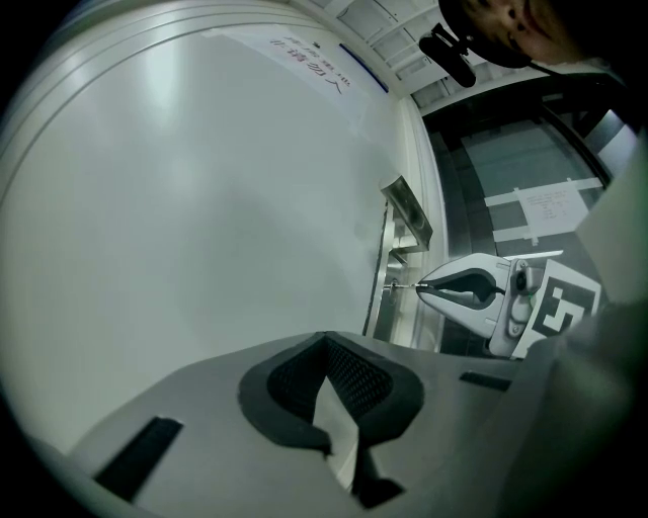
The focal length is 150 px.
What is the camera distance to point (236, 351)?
95mm

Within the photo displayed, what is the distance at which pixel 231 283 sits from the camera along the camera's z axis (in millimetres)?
101

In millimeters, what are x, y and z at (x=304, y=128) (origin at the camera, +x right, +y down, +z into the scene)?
(-23, -155, 152)

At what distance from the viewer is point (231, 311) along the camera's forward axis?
9.9 cm

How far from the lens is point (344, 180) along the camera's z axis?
18.5 cm

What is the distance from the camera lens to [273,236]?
124mm

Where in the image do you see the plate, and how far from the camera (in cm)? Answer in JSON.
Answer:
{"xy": [385, 272], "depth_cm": 20.0}

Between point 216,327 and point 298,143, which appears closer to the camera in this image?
point 216,327

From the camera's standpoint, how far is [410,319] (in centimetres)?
21.4

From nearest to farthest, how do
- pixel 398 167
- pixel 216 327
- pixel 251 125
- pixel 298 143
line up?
pixel 216 327 < pixel 251 125 < pixel 298 143 < pixel 398 167

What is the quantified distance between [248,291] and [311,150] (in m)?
0.164

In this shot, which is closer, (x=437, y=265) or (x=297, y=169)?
(x=297, y=169)

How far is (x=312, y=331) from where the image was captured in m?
0.138

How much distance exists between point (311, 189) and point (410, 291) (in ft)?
0.718

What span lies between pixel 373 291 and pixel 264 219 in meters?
0.159

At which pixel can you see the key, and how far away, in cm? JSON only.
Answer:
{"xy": [416, 284], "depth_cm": 17.4}

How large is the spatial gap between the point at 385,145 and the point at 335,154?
0.196 metres

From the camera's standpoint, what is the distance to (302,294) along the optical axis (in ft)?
0.444

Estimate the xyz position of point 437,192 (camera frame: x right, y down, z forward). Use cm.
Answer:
(30.8, -17.4, 33.8)
